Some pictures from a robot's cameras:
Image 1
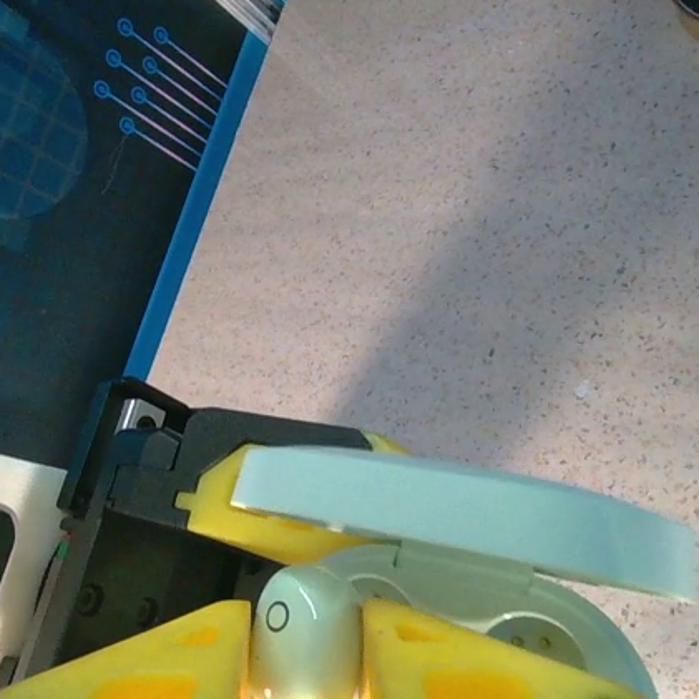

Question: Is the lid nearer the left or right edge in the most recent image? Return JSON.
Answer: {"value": "right"}

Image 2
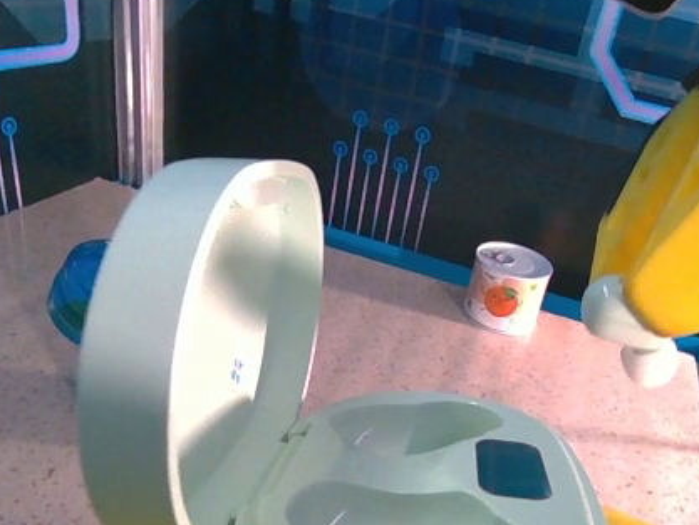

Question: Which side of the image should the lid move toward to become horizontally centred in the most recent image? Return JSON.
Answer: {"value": "right"}

